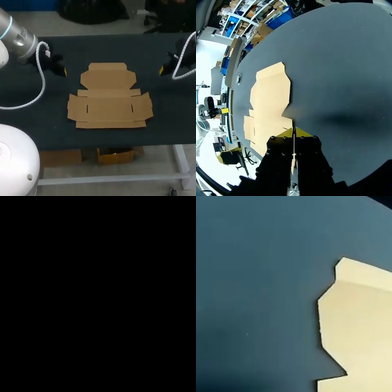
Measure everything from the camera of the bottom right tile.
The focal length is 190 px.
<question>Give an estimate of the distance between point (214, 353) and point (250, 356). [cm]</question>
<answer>Approx. 4 cm</answer>
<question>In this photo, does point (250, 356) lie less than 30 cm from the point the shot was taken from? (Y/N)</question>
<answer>Y</answer>
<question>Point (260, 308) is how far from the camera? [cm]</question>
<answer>Approx. 23 cm</answer>
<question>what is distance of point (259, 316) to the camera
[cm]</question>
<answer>Approx. 22 cm</answer>
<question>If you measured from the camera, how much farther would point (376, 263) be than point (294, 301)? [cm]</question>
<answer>Approx. 10 cm</answer>
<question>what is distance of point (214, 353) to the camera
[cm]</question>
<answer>Approx. 19 cm</answer>
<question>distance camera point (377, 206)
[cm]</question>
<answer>Approx. 44 cm</answer>
